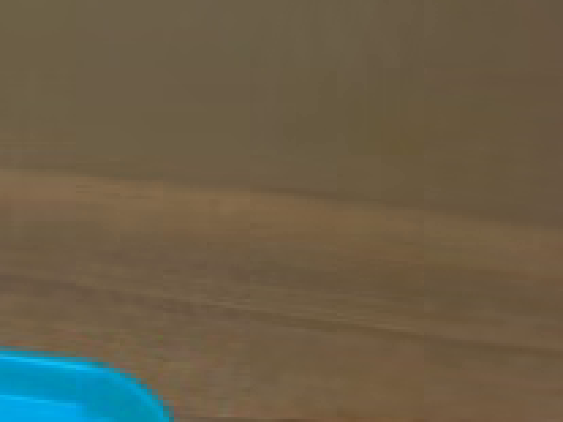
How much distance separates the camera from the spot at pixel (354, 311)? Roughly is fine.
0.50 m
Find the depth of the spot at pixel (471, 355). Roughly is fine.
0.48 m
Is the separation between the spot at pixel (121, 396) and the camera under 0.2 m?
no
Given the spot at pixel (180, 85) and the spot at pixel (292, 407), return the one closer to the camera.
the spot at pixel (292, 407)
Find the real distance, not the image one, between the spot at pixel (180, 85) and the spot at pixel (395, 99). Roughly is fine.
0.14 m
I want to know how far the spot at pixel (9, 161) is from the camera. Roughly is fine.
0.61 m
